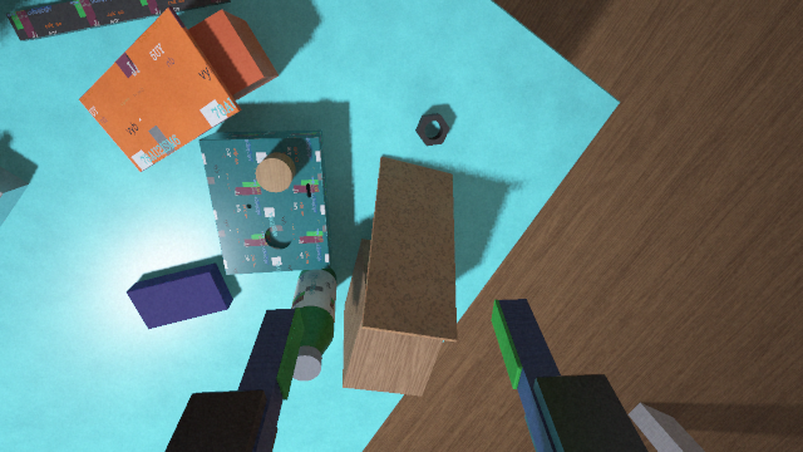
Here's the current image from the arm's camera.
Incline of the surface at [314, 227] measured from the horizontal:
0°
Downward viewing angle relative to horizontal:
66°
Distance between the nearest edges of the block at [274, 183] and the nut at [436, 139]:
105 millimeters
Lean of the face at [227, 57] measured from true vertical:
90°
